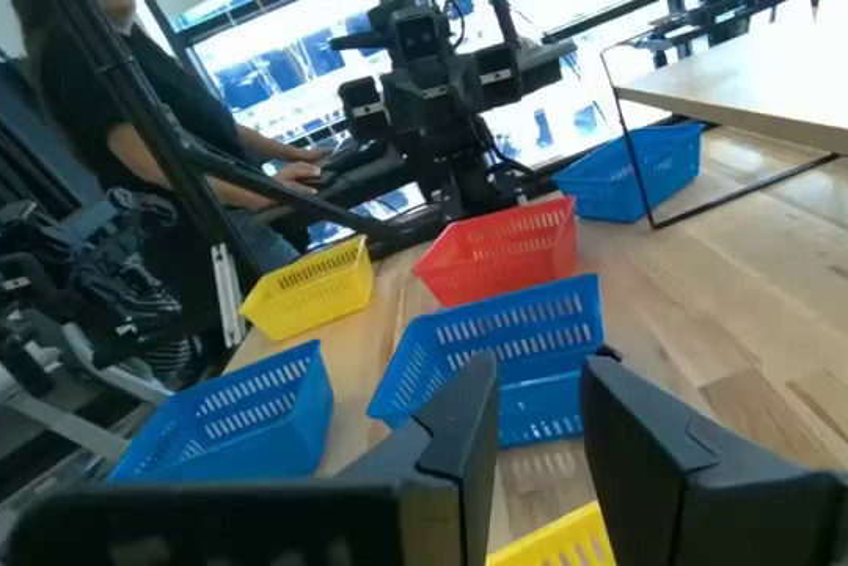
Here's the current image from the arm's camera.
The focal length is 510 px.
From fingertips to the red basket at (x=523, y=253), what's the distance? About 36.7 centimeters
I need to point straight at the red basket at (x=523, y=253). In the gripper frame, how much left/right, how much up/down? 1.7 centimeters to the right / 8.4 centimeters down
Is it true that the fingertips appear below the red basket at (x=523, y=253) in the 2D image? Yes
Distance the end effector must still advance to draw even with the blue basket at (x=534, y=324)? About 25.8 centimeters
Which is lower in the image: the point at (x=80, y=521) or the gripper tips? The point at (x=80, y=521)
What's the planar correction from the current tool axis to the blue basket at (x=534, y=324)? 2.1 centimeters to the right / 10.9 centimeters down
